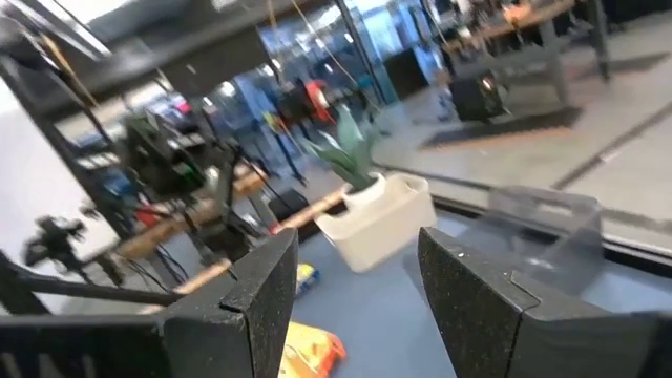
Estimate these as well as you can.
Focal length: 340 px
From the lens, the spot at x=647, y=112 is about 2.23 m away.
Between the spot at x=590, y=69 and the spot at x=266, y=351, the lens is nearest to the spot at x=266, y=351.
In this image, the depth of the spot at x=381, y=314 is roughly 0.46 m.
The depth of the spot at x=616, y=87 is 2.78 m.
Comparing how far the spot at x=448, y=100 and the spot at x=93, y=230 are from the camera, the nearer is the spot at x=93, y=230.
